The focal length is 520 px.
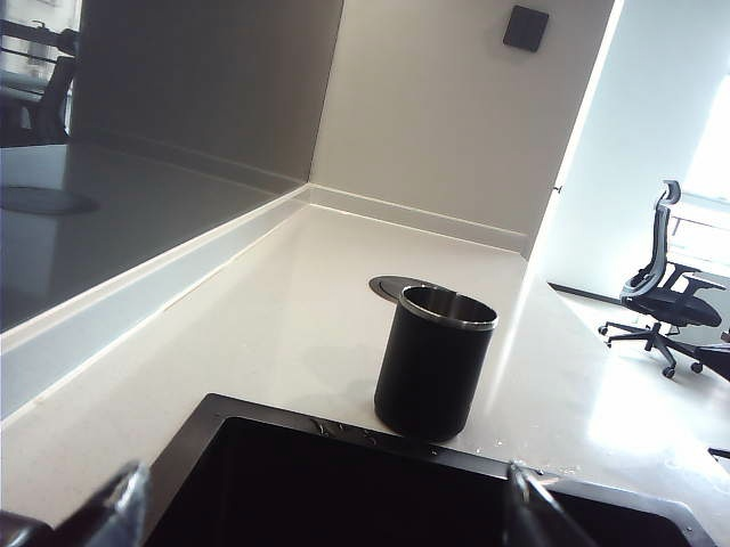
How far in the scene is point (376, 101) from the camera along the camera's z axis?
1256 mm

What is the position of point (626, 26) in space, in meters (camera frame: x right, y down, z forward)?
(1.726, -1.705, 3.565)

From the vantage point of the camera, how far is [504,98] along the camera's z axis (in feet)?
4.116

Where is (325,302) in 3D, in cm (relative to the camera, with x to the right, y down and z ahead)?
(-6.7, 3.8, 70.6)

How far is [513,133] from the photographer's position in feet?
4.201

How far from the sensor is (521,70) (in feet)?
4.053

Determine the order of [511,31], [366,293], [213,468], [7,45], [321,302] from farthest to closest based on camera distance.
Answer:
[511,31] > [366,293] > [321,302] > [213,468] > [7,45]

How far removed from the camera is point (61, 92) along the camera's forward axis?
14.19 inches

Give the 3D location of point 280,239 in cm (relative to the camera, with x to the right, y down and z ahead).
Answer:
(-17.9, -6.7, 97.6)

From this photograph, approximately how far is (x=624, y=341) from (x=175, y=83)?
12.058ft

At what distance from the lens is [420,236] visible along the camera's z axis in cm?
134.1

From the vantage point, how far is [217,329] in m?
0.551

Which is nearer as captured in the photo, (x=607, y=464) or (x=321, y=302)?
(x=607, y=464)

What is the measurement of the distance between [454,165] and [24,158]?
3.519ft

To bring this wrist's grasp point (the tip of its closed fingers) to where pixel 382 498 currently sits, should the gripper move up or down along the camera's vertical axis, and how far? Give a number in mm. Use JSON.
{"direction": "down", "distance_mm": 130}

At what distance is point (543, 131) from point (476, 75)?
216 mm

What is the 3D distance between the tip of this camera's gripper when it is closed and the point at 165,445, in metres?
0.307

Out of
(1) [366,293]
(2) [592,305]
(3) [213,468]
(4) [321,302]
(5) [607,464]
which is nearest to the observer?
(3) [213,468]

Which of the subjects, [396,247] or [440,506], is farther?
[396,247]

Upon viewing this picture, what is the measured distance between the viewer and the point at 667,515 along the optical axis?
1.282 feet

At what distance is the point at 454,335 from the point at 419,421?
80mm

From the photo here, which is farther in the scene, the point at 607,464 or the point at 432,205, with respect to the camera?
the point at 432,205

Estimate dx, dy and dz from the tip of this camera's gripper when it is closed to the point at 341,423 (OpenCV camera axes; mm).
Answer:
(-18, 83, 326)

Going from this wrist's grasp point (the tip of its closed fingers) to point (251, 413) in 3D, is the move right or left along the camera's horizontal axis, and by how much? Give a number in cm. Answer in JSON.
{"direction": "left", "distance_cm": 8.7}

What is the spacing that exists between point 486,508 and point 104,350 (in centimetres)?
34.7

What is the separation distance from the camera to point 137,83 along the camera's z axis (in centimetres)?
45.2

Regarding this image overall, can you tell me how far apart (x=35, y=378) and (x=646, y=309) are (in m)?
3.309
